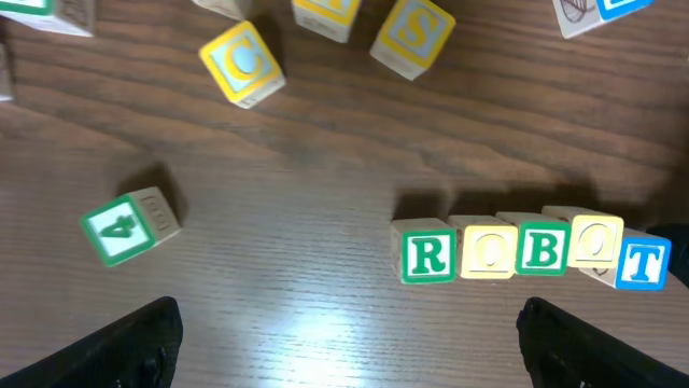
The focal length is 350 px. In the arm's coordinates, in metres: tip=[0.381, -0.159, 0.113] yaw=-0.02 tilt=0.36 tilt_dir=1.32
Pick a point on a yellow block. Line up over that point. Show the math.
Yellow block: at (238, 58)
Going straight down, the gripper lands at: (327, 228)
Gap right in the picture ≈ -0.046 m
Gap up in the picture ≈ 0.091 m
Picture right, in the arm's axes = (cos(yaw), sin(yaw)) = (cos(-0.02), sin(-0.02)) = (1.000, -0.020)
Picture up, in the arm's axes = (-sin(yaw), cos(yaw)) = (0.020, 1.000)
Move = gap right × picture right + gap up × picture up = -0.046 × (1.000, -0.020) + 0.091 × (0.020, 1.000) = (-0.044, 0.092) m
Goal = tip + move = (0.381, -0.159) + (-0.044, 0.092) = (0.337, -0.067) m
Length of the move = √((-0.044)² + 0.092²) = 0.102 m
Lined up before the move (within 0.02 m)? 0.102 ≥ 0.02, so no
